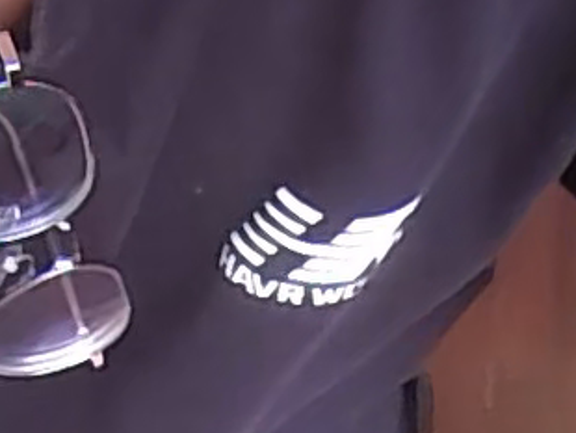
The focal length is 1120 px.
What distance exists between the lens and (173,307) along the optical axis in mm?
326

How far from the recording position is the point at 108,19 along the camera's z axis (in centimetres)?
24.7

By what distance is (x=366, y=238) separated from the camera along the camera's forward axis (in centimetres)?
28.7

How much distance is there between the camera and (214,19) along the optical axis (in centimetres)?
24.8

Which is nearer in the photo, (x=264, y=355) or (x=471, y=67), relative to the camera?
(x=471, y=67)

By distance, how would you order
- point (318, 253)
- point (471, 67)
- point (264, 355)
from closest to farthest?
point (471, 67), point (318, 253), point (264, 355)

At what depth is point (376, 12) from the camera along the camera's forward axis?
247mm

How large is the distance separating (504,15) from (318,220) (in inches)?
2.71

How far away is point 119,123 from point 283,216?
0.172 ft

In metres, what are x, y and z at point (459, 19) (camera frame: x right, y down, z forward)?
(0.038, -0.044, 0.251)

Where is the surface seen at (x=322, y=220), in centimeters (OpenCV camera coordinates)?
(0.9, 0.1, 28.4)

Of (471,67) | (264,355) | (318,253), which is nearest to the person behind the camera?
(471,67)

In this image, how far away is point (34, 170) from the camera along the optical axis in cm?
26.9

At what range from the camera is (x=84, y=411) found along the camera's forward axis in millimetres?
368

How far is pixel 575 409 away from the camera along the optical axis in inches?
66.60

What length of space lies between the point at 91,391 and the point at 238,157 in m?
0.112

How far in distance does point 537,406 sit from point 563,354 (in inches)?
4.03

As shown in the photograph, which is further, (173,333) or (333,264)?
(173,333)

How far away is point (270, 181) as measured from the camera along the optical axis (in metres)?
0.291

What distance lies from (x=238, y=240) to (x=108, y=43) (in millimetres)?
77

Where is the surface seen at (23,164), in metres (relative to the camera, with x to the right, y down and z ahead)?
(-0.064, -0.013, 0.268)

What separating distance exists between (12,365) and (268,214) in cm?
8.4

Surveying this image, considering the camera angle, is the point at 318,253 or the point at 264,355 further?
the point at 264,355
